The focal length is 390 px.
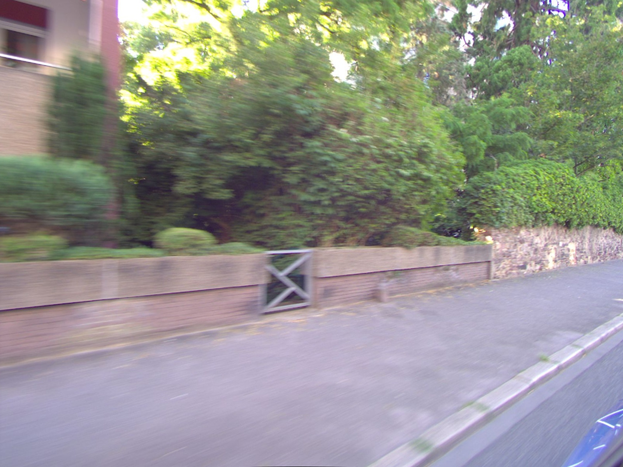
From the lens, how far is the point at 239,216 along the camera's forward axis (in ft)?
24.1

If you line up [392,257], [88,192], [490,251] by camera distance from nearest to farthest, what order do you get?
[88,192] < [392,257] < [490,251]

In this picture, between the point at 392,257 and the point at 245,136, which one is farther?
the point at 392,257

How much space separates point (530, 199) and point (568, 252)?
4570 millimetres

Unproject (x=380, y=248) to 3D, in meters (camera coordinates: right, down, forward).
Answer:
(1.22, 0.25, 6.90)

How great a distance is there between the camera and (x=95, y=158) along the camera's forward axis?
4935mm

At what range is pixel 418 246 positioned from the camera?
7685 millimetres

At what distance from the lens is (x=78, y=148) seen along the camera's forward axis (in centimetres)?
443

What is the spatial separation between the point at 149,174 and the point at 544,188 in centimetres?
1081

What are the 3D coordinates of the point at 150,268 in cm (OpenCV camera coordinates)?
(-178, 37, 422)

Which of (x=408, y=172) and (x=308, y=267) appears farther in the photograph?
(x=408, y=172)

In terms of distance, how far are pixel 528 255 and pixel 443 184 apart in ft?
18.4

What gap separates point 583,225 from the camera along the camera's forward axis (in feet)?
48.2

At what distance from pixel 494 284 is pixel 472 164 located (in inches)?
256

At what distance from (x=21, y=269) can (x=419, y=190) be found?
614cm

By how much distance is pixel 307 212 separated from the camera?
22.2 ft

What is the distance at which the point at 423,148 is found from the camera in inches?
277

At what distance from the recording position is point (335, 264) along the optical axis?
617cm

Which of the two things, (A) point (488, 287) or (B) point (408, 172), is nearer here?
(B) point (408, 172)

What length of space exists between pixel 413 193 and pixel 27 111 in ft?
19.5

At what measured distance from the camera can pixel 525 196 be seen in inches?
417

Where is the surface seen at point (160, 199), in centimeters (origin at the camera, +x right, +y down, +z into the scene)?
(-266, -58, 672)

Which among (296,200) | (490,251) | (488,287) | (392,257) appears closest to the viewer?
(296,200)
